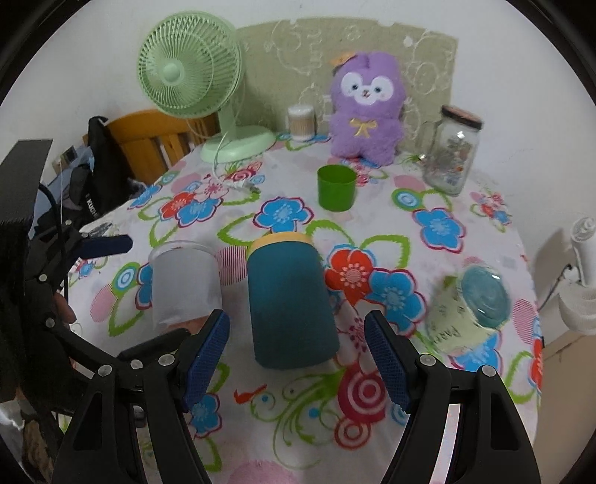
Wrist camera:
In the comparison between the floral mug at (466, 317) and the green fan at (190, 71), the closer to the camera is the floral mug.
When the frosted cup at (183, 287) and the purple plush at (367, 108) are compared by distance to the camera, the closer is the frosted cup.
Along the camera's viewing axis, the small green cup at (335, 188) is 27.3 centimetres out.
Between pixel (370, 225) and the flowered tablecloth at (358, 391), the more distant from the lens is pixel (370, 225).
